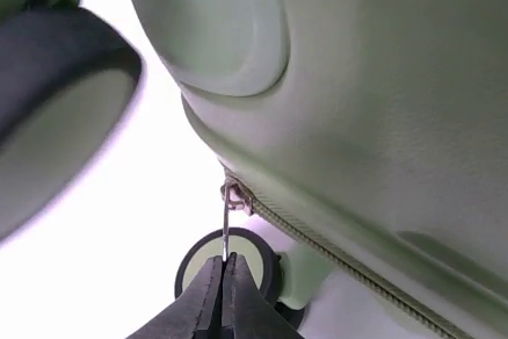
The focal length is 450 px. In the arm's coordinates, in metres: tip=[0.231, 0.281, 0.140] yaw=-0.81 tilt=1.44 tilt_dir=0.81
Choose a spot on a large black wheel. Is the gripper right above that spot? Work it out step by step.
Large black wheel: pixel (8, 129)
Where the gripper would land: (231, 260)
Error right in the image ≈ 0.001 m
Error up in the image ≈ -0.019 m, after correcting for the viewing angle (in raw pixels, the point is above the landing spot)
Image right, in the arm's axes = (cos(yaw), sin(yaw)) = (cos(-0.81), sin(-0.81)) = (0.689, -0.724)
Image up, in the arm's axes = (-sin(yaw), cos(yaw)) = (0.724, 0.689)
Move = error right * image right + error up * image up = 0.001 * (0.689, -0.724) + (-0.019) * (0.724, 0.689) = (-0.013, -0.014) m
New position = tip + move = (0.231, 0.281) + (-0.013, -0.014) = (0.218, 0.267) m
Length of the move = sqrt((-0.013)^2 + (-0.014)^2) = 0.019 m
Lined up (within 0.02 m)? 0.019 < 0.02, so yes
